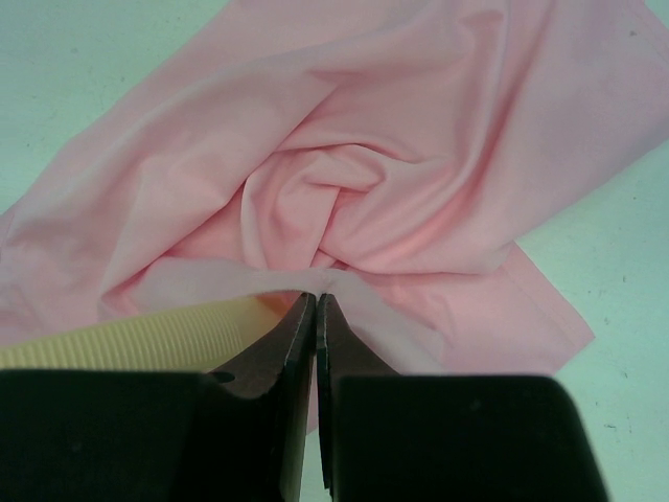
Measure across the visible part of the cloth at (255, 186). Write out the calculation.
Actual span ≈ 38.0 cm
Endpoints: (33, 186), (597, 186)
Apparent span = 597 − 33 = 564 px
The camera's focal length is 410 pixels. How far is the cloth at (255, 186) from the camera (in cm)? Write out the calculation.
Depth = focal length × actual span / apparent span = 410 × 38.0 / 564 = 27.6 cm
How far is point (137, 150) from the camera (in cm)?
26.3
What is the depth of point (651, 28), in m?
0.283
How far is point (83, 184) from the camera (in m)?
0.265
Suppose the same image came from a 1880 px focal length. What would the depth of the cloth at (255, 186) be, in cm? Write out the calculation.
Depth = focal length × actual span / apparent span = 1880 × 38.0 / 564 = 126.7 cm
